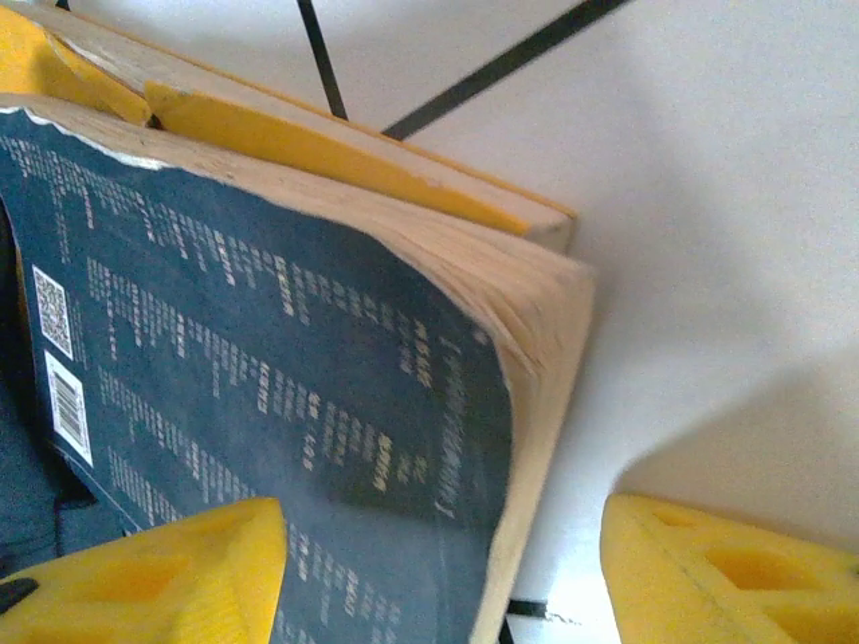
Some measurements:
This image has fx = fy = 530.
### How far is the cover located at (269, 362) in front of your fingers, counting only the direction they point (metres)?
About 0.019 m

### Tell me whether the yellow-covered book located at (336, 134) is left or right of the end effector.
Left

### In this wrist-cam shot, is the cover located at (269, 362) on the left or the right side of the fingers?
Left

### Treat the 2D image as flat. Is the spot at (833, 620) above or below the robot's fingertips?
Below

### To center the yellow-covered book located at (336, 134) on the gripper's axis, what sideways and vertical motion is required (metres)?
Left by 0.020 m / up by 0.060 m

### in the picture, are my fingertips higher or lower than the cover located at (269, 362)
Lower

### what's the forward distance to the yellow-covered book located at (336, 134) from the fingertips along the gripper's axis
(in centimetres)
About 4.1 cm

